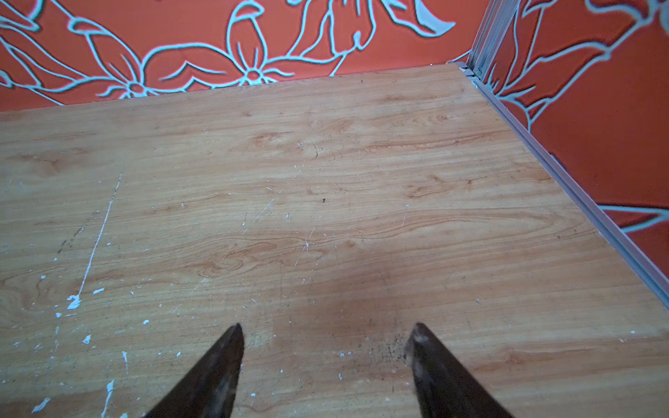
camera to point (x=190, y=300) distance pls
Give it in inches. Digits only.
8.9
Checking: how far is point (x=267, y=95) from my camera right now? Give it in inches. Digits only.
16.8
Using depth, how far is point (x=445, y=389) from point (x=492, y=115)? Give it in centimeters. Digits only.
40.9
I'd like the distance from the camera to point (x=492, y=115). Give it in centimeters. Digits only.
36.2
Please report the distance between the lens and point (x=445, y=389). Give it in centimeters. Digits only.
6.7
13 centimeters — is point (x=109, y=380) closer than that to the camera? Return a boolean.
False
